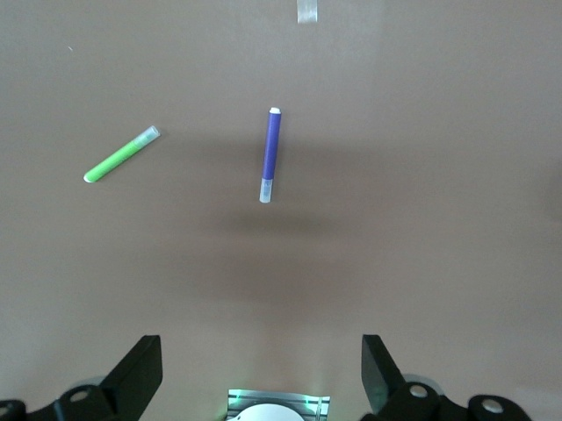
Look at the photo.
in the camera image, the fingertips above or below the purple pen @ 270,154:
below
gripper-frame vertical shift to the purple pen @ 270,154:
up 11.7 cm
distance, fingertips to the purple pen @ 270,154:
33.4 cm
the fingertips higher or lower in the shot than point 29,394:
higher
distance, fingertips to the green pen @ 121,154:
40.5 cm
